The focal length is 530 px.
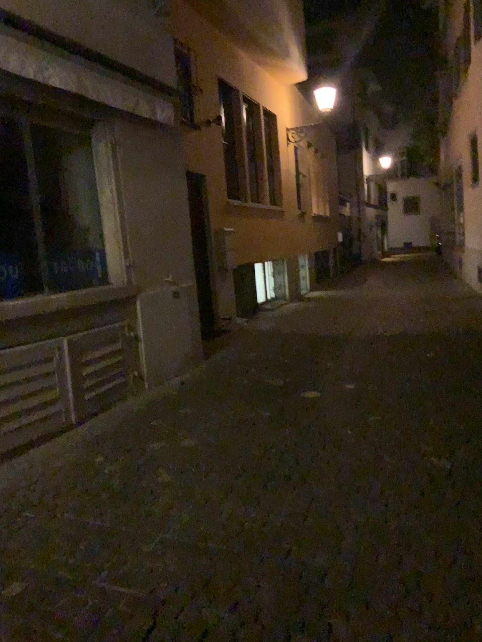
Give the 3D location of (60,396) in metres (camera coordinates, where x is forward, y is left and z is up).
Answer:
(4.33, 1.46, -0.67)

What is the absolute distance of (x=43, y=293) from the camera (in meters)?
4.42

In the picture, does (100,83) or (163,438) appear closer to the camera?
(163,438)

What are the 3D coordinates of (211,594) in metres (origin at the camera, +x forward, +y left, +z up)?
(2.31, 0.13, -1.21)

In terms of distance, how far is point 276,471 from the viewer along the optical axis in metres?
3.46

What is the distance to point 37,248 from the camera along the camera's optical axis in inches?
175

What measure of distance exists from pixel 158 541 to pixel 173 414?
1.96 m

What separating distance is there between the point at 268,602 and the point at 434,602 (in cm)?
68

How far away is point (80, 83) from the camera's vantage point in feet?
14.3

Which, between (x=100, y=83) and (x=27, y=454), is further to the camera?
(x=100, y=83)

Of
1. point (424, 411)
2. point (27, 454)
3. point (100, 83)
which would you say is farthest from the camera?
point (100, 83)

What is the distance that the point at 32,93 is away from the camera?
414 cm

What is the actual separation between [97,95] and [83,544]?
359 cm

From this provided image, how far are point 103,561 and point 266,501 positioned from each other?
97 centimetres

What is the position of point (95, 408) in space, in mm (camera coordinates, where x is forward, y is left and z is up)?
(4766, 1288, -846)

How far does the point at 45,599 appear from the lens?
2312mm

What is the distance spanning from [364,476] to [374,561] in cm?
87

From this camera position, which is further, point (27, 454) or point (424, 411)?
point (424, 411)

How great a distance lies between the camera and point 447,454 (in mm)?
3539

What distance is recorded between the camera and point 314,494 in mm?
3145

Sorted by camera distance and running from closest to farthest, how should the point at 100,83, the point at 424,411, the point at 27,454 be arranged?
the point at 27,454
the point at 424,411
the point at 100,83

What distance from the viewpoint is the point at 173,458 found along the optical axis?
12.2 ft

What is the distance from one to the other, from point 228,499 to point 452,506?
125 centimetres
